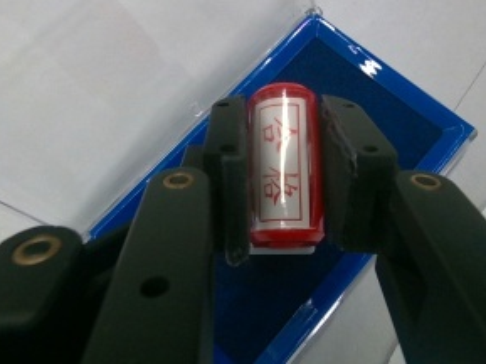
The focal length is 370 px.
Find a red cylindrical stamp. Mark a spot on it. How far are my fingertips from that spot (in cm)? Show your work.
Where the fingertips would meet: pixel (273, 146), depth ~ 10.8 cm
Red cylindrical stamp: pixel (283, 115), depth ~ 10.6 cm
Forward = object depth - fingertip depth = 10.6 - 10.8 = -0.2 cm
Right of the fingertips ~ 0.3 cm
Down from the fingertips ~ -0.9 cm
Straight-line distance = sqrt(forward**2 + right**2 + down**2) = sqrt((-0.2)**2 + 0.3**2 + (-0.9)**2) = 1.0 cm
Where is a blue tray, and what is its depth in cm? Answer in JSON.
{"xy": [278, 294], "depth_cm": 12.8}
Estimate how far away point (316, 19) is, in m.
0.16
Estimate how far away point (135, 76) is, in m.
0.17
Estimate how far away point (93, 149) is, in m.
0.16
